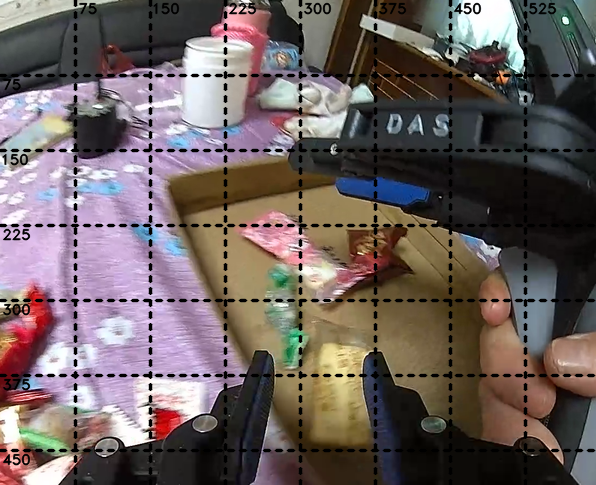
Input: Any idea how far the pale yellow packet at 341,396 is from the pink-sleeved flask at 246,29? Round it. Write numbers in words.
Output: Forty-seven centimetres
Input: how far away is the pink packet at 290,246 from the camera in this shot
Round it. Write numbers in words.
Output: Twenty-five centimetres
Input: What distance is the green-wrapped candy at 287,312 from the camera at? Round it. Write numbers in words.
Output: Twenty-one centimetres
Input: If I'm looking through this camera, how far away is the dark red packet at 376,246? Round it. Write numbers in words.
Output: Twenty-five centimetres
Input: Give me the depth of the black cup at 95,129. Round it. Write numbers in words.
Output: Thirty centimetres
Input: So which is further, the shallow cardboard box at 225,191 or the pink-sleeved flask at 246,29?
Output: The pink-sleeved flask
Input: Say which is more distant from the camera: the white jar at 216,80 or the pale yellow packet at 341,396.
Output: The white jar
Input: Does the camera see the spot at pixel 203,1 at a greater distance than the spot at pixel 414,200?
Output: Yes
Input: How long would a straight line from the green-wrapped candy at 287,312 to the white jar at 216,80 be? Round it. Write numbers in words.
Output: Twenty-nine centimetres
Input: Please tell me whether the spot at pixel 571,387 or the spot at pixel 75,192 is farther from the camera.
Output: The spot at pixel 75,192
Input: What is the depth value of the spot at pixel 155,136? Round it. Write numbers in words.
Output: Thirty-six centimetres
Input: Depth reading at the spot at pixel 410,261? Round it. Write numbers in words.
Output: Twenty-nine centimetres
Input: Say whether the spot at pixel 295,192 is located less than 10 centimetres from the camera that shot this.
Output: No
